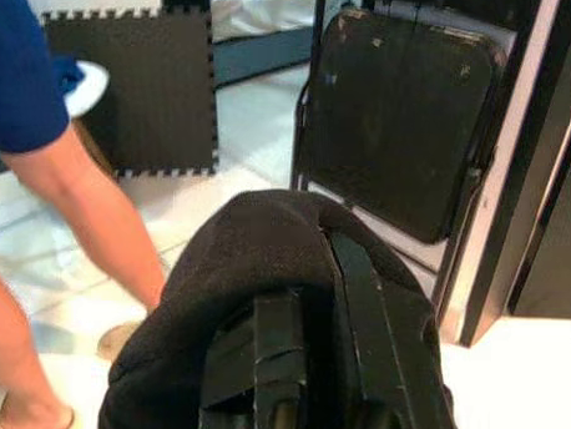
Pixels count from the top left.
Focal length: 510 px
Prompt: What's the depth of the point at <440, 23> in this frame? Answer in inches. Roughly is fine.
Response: 31 in

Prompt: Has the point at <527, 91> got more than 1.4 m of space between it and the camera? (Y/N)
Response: N

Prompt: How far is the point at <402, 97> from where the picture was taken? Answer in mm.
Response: 826 mm

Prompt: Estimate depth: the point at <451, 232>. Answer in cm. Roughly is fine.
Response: 89 cm

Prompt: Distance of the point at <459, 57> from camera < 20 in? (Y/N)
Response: N

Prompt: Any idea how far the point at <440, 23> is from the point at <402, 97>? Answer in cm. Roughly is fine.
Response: 13 cm

